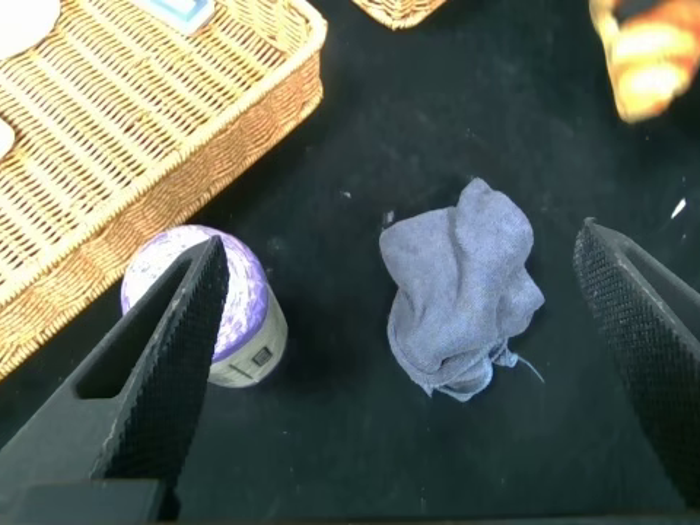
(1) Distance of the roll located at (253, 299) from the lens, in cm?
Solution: That's 20 centimetres.
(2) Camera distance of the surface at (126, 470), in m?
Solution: The surface at (126, 470) sits about 0.07 metres away.
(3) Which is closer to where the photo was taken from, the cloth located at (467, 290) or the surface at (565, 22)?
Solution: The nearer one is the cloth located at (467, 290).
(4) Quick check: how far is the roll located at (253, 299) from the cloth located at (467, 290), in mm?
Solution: It's about 123 millimetres.
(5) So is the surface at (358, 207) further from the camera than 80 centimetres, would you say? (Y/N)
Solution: N
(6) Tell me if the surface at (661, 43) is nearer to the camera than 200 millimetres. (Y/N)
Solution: N
